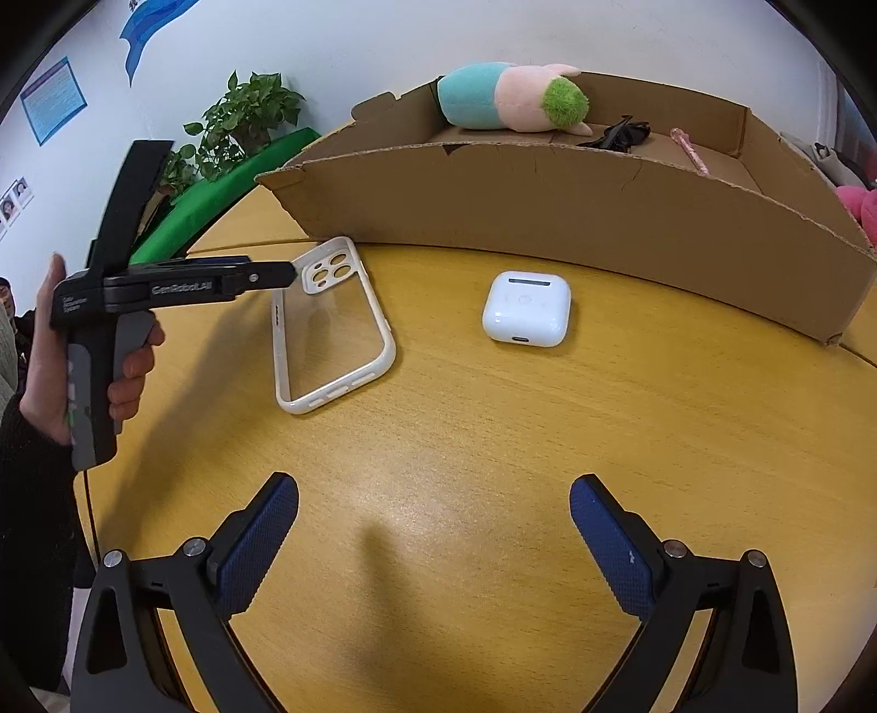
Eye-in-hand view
width of the white earbud case in scene: 4.2 cm.
dist the cardboard box at column 548, row 203 to the white earbud case at column 527, row 309: 6.0 cm.
distance between the potted plant at column 241, row 121 and the teal-and-pink plush at column 510, row 99: 105.6 cm.
